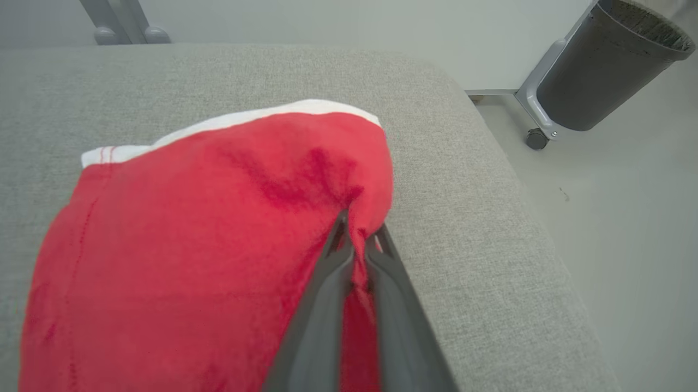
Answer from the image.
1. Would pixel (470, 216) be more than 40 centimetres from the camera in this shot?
nope
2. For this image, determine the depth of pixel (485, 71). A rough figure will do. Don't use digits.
seventy-five centimetres
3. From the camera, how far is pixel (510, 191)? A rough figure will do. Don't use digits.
twenty-two centimetres
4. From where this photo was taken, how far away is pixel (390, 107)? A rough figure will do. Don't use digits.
twenty-five centimetres
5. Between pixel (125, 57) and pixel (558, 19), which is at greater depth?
pixel (558, 19)
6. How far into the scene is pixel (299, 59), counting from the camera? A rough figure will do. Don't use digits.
twenty-seven centimetres
